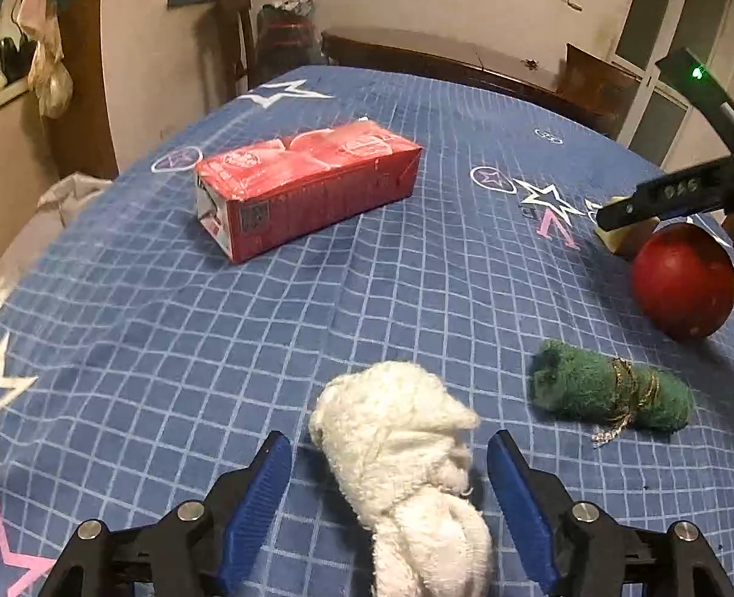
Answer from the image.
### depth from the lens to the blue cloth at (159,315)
15.3 cm

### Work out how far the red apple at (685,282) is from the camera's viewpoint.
16.8 cm

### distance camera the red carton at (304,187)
18.5 cm

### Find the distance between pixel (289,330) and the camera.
15.7 cm

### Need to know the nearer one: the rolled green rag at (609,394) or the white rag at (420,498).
the white rag

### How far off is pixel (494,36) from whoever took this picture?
155.7 cm

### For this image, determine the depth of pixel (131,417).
11.8 cm

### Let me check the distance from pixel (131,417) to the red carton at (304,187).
13.5 cm

